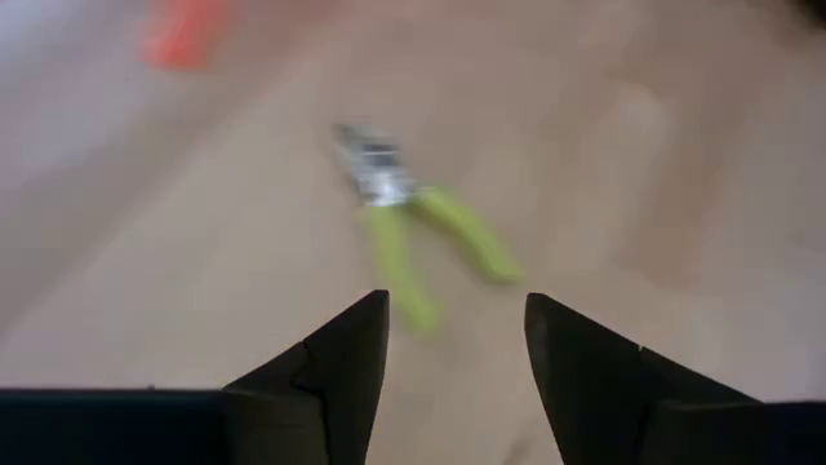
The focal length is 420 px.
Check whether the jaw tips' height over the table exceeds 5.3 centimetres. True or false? true
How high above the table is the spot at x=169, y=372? 0.0 centimetres
